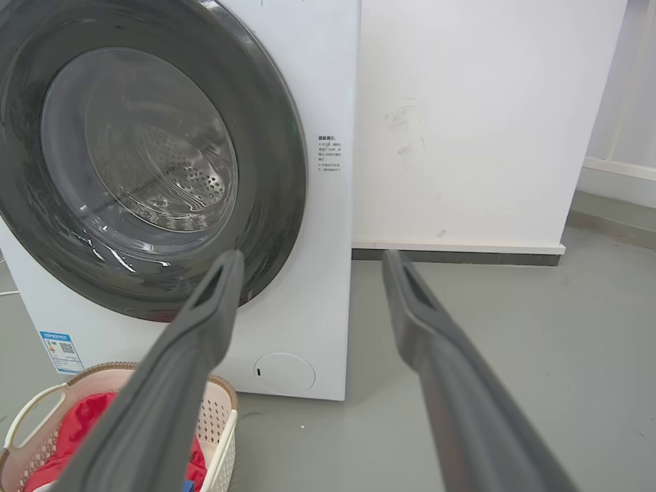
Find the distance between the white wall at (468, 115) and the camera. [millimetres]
996 mm
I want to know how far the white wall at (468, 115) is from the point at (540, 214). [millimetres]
388 mm
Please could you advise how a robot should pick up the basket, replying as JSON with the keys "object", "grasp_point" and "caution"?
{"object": "basket", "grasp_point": "the rim or the handle at its side", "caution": "lift it slowly and keep it level so the red contents do not spill"}
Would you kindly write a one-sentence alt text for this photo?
An open gripper faces a white front-loading washing machine with a laundry basket beside it on a grey floor.
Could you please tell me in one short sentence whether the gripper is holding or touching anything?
The gripper's jaws are open and do not appear to be holding anything.
